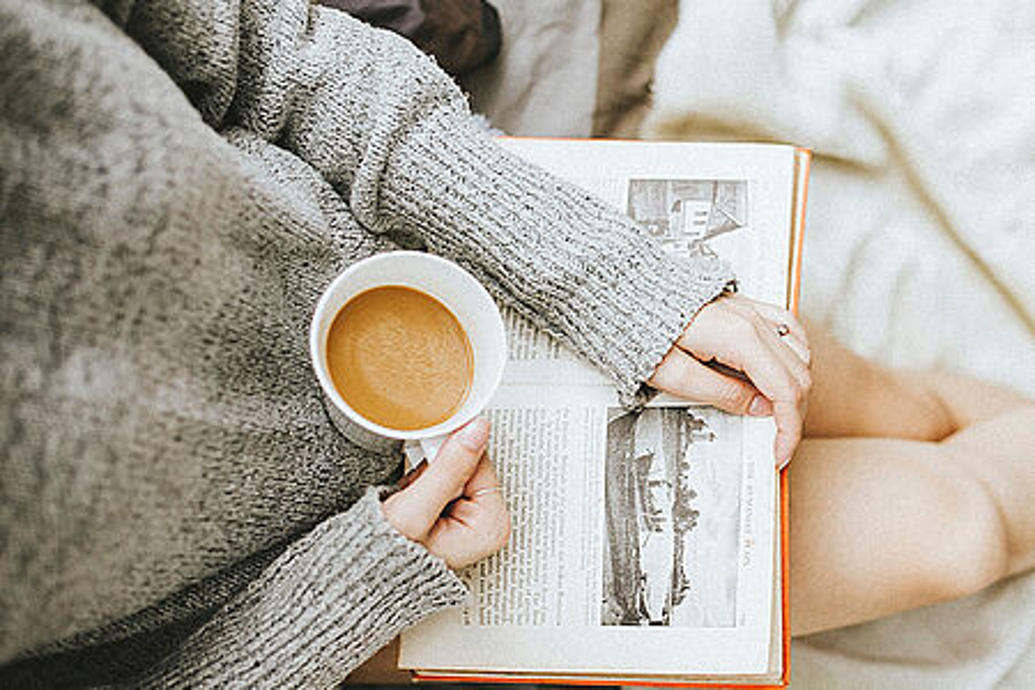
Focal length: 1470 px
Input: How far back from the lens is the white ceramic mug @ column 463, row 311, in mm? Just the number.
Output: 699
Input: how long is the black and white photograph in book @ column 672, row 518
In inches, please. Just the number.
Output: 4.4
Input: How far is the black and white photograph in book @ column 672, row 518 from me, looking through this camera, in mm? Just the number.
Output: 755
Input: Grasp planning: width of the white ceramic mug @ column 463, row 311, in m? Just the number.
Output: 0.092
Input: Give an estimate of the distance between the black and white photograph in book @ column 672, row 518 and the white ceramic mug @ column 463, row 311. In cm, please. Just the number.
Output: 15.9
